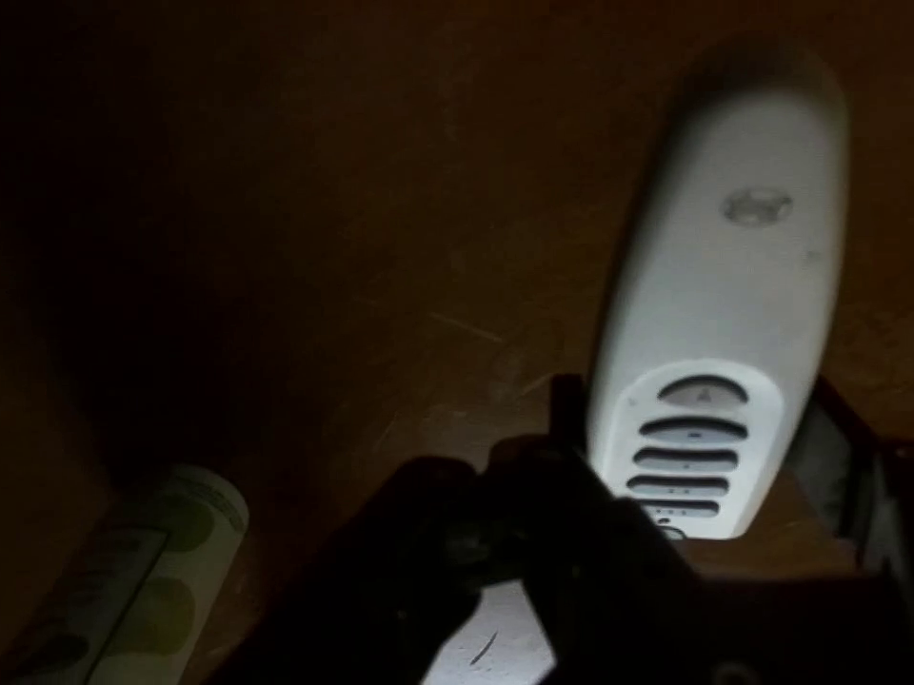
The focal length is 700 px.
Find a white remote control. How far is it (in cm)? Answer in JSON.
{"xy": [720, 284], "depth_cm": 12.2}
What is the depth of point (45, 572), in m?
0.331
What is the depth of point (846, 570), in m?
0.362
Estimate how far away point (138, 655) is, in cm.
23.9
